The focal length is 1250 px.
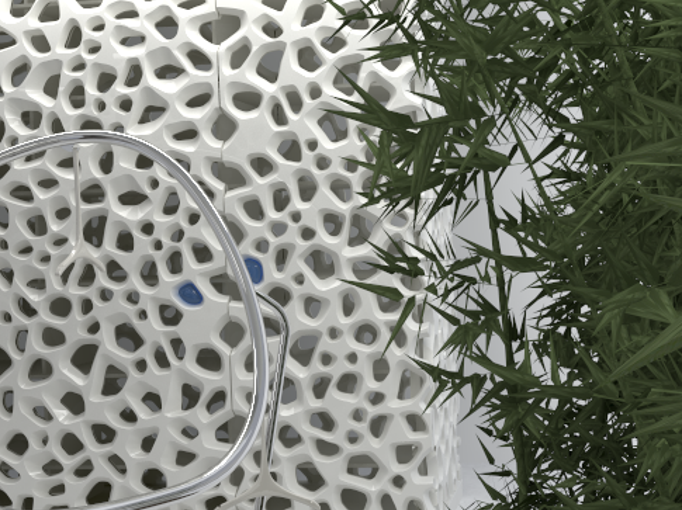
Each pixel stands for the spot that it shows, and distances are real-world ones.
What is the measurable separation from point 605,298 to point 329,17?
16.6 ft

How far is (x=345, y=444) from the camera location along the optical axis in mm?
6156

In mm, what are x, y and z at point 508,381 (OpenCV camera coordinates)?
(192, 146, 1421)

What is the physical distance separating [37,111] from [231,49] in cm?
121

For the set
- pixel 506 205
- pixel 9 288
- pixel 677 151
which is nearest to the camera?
pixel 677 151

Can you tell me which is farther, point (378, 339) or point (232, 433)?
point (232, 433)

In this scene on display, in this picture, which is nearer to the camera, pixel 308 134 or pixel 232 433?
pixel 308 134

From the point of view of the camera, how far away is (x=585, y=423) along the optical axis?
317cm

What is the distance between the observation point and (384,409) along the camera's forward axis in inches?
240

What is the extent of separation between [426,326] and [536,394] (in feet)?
15.5

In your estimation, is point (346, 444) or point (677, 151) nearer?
point (677, 151)

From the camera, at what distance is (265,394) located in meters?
4.60

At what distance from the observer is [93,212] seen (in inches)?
252

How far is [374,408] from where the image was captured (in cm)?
614

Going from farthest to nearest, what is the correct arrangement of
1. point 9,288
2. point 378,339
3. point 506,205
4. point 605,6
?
point 506,205 > point 9,288 > point 378,339 > point 605,6

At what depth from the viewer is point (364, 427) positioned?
613cm

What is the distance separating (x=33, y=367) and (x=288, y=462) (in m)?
1.74

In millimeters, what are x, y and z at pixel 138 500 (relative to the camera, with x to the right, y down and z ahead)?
(-618, 755, 3859)

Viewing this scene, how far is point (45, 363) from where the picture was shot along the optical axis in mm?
6743

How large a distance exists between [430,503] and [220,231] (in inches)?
76.2

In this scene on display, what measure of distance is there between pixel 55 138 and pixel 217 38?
1.19 metres

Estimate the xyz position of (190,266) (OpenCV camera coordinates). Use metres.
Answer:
(-0.74, 0.06, 6.28)

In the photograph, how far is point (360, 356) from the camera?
6120mm
